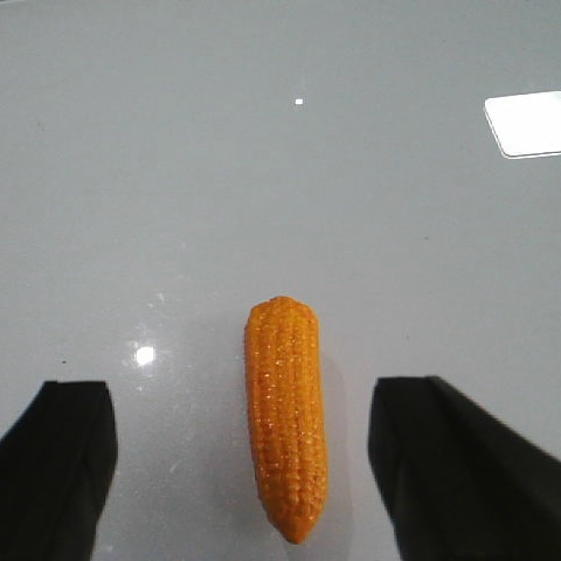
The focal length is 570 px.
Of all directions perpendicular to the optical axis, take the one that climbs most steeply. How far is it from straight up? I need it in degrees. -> 54 deg.
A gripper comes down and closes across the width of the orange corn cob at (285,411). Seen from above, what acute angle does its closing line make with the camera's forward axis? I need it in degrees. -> 89 deg.
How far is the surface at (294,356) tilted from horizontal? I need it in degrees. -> 14 deg.
